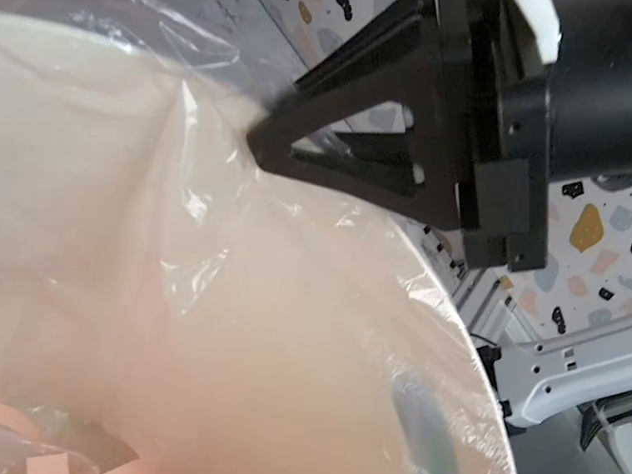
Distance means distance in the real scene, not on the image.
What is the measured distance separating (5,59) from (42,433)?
0.217m

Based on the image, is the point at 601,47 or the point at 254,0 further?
the point at 254,0

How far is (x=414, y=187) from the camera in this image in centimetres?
19.6

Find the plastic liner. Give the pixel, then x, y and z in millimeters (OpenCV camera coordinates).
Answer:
(173, 57), at (-39, -48, 185)

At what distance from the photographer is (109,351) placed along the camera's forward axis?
0.286 metres

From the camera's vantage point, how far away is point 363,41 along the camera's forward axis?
0.194 metres

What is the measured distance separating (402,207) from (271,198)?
0.051 metres

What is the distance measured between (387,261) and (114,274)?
111 millimetres

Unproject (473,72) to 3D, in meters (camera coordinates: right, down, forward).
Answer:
(0.048, -0.046, 0.170)

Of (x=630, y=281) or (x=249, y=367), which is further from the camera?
(x=630, y=281)

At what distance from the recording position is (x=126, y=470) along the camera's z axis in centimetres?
33.2

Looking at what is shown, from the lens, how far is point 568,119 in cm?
16.4

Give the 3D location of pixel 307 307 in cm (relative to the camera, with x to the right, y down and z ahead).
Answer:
(-0.2, 2.9, 24.1)

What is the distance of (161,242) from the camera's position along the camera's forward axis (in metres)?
0.232

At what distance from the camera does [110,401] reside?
1.022 ft

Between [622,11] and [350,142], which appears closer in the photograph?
[622,11]

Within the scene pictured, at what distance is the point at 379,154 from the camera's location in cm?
20.4

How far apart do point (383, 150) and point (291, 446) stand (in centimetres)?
14.3
